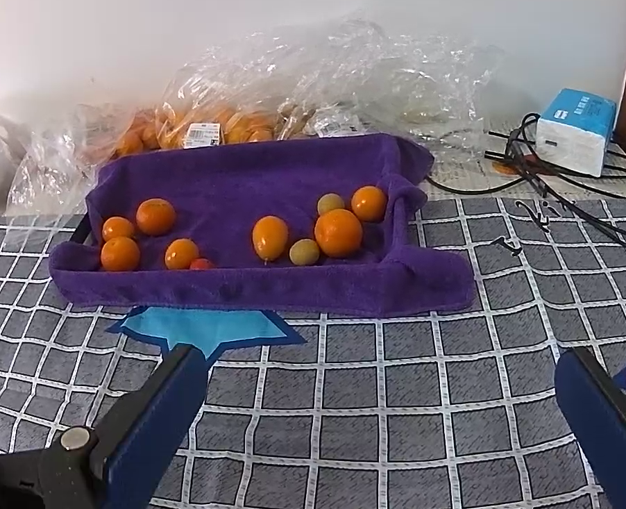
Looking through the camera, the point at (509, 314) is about 30 centimeters away.
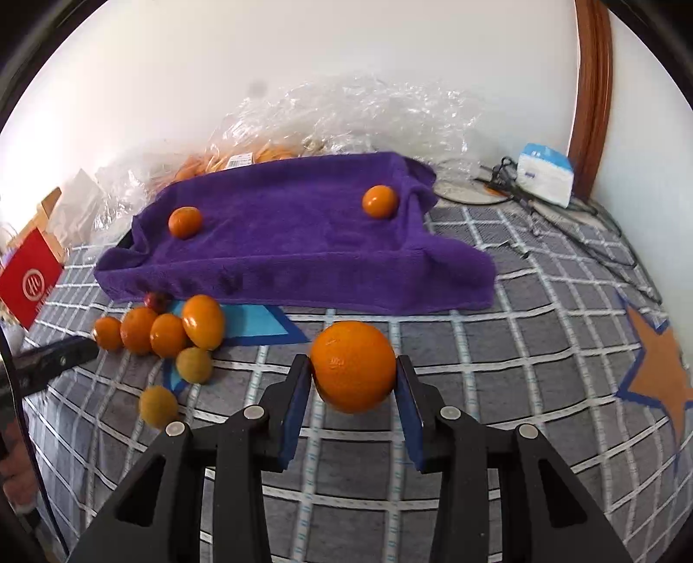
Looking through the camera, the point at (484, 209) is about 26 centimeters away.
